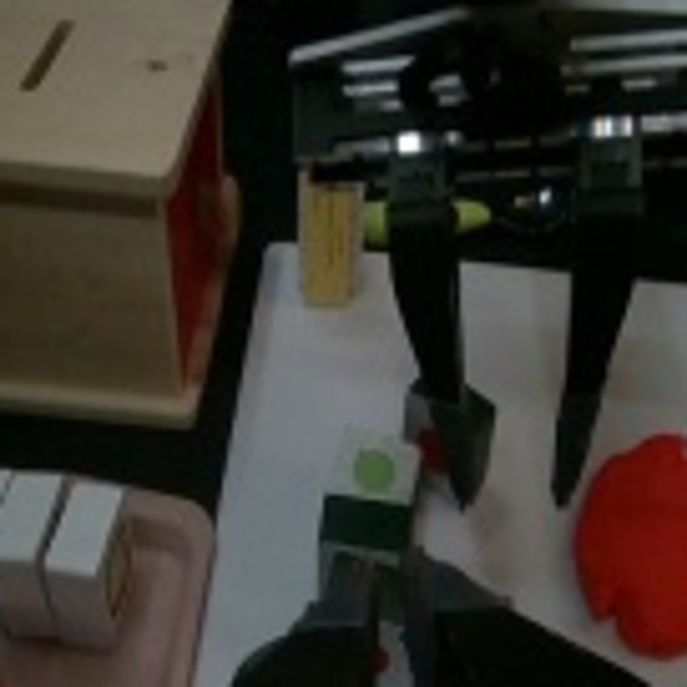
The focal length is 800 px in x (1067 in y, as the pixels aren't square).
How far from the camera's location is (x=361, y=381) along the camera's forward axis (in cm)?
42.0

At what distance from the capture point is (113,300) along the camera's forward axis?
14.51 inches

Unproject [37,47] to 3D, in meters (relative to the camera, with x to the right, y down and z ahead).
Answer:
(-0.145, -0.104, 0.394)

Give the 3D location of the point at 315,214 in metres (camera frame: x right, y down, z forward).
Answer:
(-0.014, -0.051, 0.431)

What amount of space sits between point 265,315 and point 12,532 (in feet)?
0.604

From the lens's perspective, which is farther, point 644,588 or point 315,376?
point 315,376

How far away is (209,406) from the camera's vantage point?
1.339 ft

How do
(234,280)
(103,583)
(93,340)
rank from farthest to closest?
1. (234,280)
2. (93,340)
3. (103,583)

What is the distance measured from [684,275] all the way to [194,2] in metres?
0.313

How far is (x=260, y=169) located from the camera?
0.553 m

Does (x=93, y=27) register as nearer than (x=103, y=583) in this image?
No

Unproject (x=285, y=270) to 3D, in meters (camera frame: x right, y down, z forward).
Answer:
(-0.034, -0.032, 0.478)

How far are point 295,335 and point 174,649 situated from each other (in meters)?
0.168

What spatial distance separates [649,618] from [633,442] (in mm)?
103

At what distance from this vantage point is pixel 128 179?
1.080 ft

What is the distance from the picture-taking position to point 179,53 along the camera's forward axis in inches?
15.61

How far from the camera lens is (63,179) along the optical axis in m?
0.332

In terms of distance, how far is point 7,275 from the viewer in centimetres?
36.6

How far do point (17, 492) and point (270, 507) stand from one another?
0.109 meters

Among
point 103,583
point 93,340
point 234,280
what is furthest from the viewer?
point 234,280

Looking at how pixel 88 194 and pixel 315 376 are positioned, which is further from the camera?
pixel 315 376

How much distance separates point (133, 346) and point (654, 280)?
1.021 feet

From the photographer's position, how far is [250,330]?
447 mm
